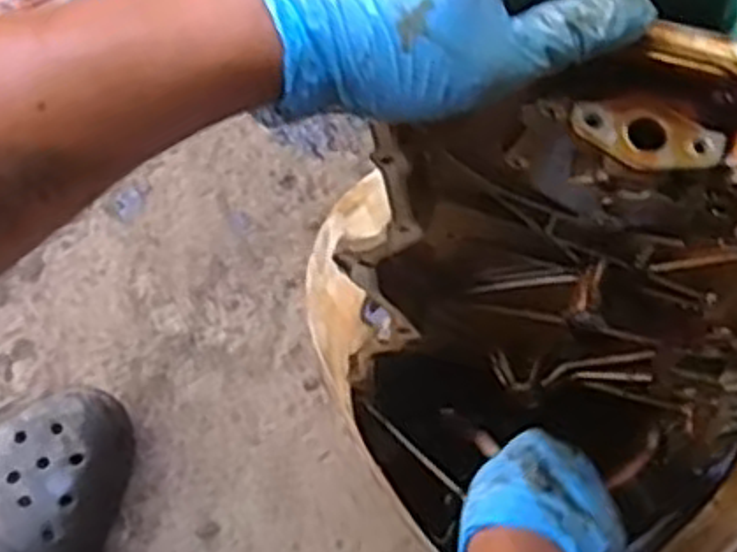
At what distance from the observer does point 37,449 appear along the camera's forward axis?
686mm

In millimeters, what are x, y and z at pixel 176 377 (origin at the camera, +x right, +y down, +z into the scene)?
(-135, 70, 750)

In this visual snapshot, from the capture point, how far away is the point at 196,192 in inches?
31.25

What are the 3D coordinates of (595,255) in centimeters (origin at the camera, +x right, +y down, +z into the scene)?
(11.7, -1.1, 50.2)

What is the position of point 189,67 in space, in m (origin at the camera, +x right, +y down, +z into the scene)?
(-0.053, -0.063, 0.300)

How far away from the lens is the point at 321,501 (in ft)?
2.331

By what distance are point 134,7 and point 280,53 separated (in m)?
0.045

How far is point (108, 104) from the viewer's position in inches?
11.48

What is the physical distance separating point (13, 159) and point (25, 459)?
44.8cm

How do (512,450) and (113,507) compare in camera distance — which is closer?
(512,450)

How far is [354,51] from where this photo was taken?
31.6cm

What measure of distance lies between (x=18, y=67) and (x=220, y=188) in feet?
1.678

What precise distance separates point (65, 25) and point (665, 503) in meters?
0.575

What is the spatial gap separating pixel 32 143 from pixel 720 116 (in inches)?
9.59

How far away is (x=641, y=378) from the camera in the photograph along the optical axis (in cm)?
63.0

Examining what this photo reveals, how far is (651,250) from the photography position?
0.483 metres

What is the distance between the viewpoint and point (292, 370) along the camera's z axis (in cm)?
74.6

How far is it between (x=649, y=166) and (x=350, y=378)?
0.382 meters

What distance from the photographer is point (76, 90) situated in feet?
0.945
